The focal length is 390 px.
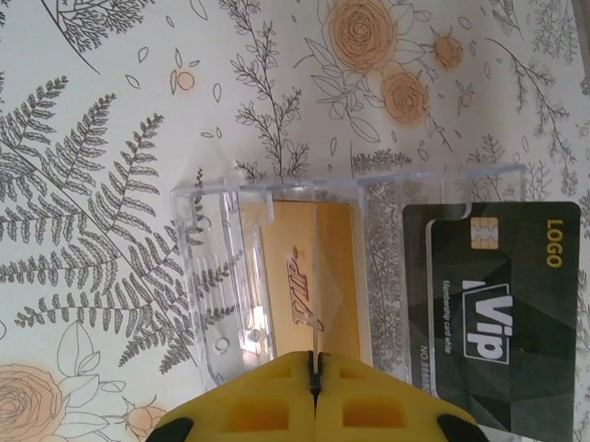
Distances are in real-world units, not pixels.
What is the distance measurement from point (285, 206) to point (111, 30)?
4.05 inches

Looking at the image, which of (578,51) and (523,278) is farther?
(578,51)

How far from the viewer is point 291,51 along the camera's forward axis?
0.622 feet

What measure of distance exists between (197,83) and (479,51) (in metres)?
0.166

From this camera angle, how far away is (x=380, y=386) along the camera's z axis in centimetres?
7.2

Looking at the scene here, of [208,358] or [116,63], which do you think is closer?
[116,63]

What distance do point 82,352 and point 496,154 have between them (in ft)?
0.831

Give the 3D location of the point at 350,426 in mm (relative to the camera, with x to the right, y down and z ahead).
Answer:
(10, 37, 70)

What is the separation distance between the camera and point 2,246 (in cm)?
15.9

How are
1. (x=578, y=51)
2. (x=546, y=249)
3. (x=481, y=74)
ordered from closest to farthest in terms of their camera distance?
(x=546, y=249)
(x=481, y=74)
(x=578, y=51)

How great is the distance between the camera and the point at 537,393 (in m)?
0.129

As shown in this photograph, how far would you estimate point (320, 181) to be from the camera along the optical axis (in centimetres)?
20.3

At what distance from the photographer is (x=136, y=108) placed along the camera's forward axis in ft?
0.556

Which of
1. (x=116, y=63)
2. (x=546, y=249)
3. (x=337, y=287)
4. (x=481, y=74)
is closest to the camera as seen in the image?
(x=546, y=249)

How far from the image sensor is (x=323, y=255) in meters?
0.141

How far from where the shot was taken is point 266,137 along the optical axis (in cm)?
19.1

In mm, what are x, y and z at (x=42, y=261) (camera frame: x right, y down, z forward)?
(-105, 17, 164)

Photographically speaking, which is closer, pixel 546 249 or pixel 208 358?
pixel 546 249

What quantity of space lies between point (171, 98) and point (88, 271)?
0.083m

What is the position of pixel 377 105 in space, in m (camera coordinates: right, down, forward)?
(0.045, -0.062, 0.210)

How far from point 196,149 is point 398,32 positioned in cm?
12.5

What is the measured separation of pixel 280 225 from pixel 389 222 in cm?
9.2

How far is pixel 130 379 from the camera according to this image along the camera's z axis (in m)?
0.183
